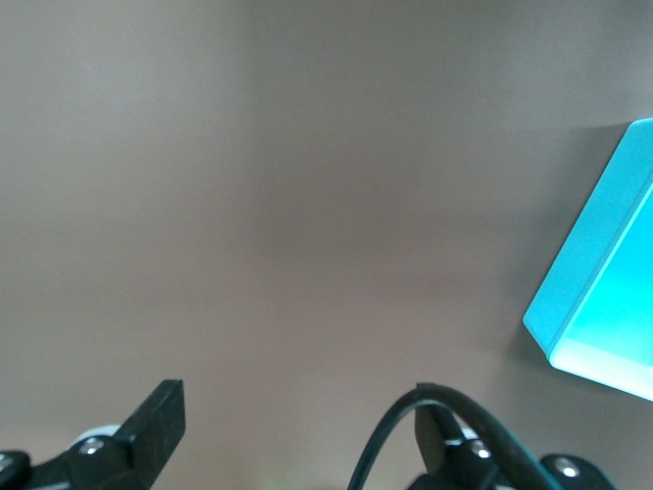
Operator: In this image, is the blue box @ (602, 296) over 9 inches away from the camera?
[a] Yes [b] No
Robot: [a] Yes
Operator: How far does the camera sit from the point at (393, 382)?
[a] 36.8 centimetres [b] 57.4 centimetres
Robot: [b] 57.4 centimetres
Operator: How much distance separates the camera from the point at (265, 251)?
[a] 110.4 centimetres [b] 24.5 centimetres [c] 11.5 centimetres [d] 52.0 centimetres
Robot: [d] 52.0 centimetres
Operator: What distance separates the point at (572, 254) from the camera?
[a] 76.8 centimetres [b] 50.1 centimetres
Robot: [b] 50.1 centimetres
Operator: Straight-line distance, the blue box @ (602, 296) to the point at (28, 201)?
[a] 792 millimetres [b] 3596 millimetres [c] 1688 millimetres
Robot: [a] 792 millimetres
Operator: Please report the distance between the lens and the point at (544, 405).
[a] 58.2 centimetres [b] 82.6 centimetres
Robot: [a] 58.2 centimetres
